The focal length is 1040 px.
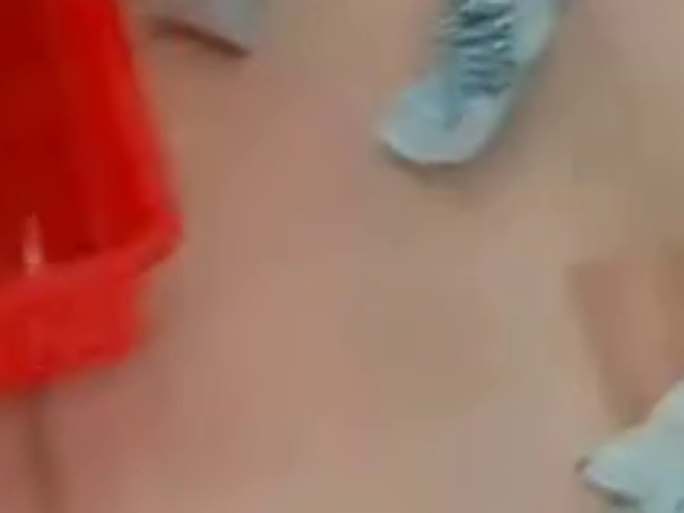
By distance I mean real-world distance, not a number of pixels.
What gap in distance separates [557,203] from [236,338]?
2.66 inches

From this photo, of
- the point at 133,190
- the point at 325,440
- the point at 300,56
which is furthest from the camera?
the point at 300,56

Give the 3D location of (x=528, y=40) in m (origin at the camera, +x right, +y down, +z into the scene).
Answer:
(0.036, -0.042, 0.219)

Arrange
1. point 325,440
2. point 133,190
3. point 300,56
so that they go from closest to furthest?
point 133,190, point 325,440, point 300,56

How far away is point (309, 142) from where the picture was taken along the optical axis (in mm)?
216

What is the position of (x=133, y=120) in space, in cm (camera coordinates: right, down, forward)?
(-3.0, -1.9, 15.1)

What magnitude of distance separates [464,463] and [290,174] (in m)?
0.07

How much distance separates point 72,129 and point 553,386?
10.7cm

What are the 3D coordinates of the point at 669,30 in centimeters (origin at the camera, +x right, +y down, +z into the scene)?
(6.6, -4.5, 23.0)

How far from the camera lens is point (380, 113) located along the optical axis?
0.719 feet

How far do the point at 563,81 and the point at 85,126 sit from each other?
0.10 meters

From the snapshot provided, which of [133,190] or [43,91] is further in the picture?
[43,91]

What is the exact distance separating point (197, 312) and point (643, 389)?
0.270 feet

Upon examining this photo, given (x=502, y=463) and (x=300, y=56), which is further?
(x=300, y=56)

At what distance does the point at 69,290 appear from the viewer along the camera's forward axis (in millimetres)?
141

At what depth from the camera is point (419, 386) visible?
7.49 inches

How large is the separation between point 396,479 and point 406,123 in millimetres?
72

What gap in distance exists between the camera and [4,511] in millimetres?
177

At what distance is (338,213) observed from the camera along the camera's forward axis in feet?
0.68

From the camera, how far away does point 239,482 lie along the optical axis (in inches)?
7.11

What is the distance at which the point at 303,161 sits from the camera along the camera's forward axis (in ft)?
0.70

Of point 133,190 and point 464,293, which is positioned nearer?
point 133,190

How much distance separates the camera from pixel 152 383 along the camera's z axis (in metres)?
0.19
